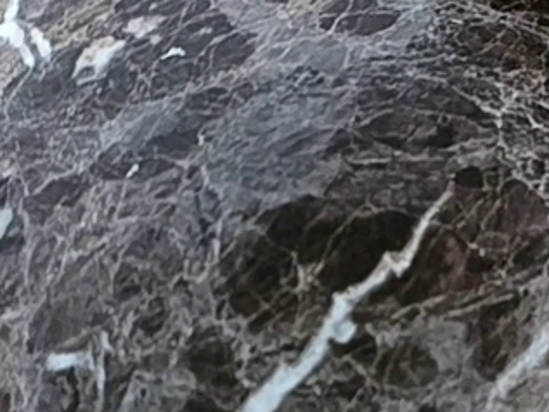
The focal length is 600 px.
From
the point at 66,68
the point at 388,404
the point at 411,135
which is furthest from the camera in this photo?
the point at 66,68

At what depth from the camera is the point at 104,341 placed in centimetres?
11.8

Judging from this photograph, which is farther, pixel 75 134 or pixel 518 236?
pixel 75 134

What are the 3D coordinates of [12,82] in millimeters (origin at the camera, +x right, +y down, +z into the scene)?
(-74, -37, 158)

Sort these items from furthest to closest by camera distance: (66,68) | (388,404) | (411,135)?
(66,68) → (411,135) → (388,404)

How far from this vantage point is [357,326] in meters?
0.111

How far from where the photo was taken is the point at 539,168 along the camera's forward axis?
12.0 cm

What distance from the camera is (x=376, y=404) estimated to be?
104 mm

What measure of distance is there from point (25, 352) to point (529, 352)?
10.5cm

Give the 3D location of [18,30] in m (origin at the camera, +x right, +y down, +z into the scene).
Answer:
(-0.079, -0.056, 0.168)

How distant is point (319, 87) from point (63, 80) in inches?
2.75

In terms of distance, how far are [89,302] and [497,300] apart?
84 millimetres

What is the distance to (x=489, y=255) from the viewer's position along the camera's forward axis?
11.3 cm

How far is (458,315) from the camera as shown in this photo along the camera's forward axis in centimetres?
10.9

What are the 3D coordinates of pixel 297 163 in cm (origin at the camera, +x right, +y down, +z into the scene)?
(0.5, -0.9, 12.9)

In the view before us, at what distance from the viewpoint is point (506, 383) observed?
0.101 meters

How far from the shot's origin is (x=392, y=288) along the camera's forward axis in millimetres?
113

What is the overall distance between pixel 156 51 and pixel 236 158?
4.3 cm

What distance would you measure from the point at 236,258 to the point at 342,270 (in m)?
0.022

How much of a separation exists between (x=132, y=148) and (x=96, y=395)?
5.8 centimetres

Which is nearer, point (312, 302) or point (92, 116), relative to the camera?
point (312, 302)

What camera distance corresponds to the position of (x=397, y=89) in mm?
134

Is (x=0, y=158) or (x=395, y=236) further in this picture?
(x=0, y=158)
